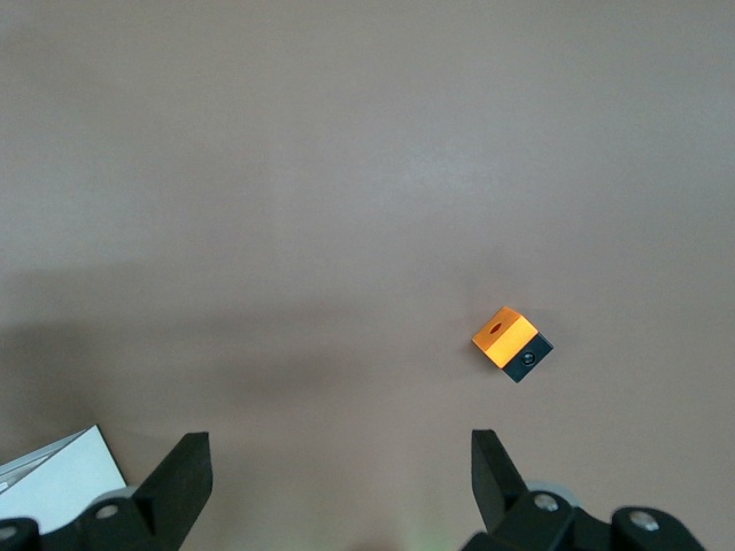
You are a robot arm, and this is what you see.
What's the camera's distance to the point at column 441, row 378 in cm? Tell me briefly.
About 67.5 centimeters.
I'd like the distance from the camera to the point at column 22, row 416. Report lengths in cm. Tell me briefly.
Depth: 67.3 centimeters.
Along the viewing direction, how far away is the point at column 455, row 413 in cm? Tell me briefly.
I'd estimate 68.2 centimeters.
